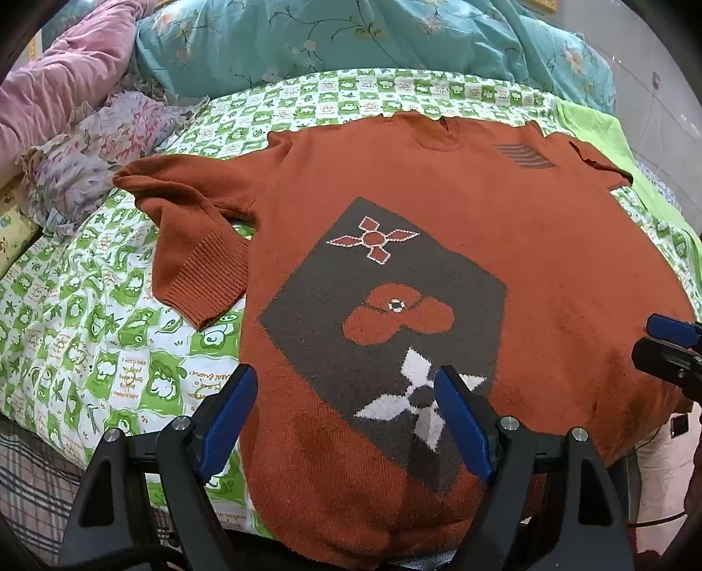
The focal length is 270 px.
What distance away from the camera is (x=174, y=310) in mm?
182

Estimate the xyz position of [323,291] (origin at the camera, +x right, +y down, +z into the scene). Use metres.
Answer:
(-0.014, -0.003, 0.178)

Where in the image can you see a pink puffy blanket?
(57, 83)

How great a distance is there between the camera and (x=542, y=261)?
18.7cm

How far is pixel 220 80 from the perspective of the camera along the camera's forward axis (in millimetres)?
423

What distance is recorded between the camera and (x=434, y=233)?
0.216m

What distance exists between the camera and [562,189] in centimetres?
24.5

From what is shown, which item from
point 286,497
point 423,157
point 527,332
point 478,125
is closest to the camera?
point 286,497

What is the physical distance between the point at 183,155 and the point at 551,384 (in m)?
0.390

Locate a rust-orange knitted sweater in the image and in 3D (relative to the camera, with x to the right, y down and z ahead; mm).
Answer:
(505, 211), at (163, -85, 233)

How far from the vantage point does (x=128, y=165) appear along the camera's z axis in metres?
0.197

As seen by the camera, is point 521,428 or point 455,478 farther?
point 455,478

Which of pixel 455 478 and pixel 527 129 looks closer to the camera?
pixel 455 478

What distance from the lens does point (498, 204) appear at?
0.789 ft

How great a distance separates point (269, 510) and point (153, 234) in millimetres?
295

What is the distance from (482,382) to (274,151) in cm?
32.6

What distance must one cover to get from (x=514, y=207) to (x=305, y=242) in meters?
0.219

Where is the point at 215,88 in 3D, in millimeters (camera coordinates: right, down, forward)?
(-301, -478, 435)

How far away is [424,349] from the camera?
14.9 centimetres
